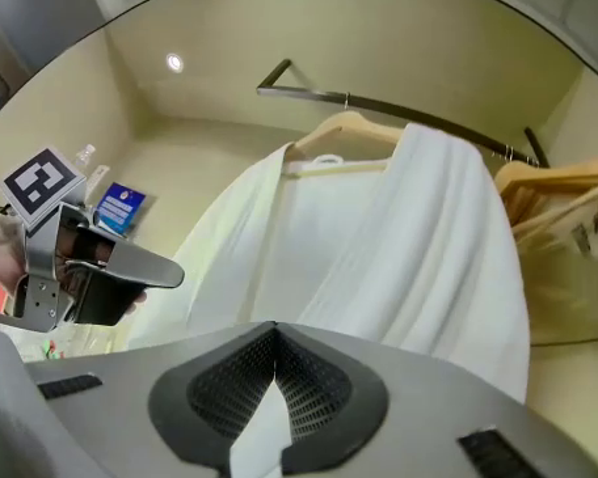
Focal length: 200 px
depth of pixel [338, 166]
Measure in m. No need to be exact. Along the camera's viewing axis, pixel [338, 166] is 0.30 metres out.
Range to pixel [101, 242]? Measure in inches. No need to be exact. From where the picture was taken, pixel [101, 242] is about 5 inches away.
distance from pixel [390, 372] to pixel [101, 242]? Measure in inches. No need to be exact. The real-world distance between pixel [390, 372] and pixel [101, 242] is approximately 8 inches.
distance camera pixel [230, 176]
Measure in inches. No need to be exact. Pixel [230, 176] is at a depth of 25 inches.
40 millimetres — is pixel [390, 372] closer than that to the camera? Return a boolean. False
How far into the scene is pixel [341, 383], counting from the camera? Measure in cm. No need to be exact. Pixel [341, 383] sits 7 centimetres from the camera.
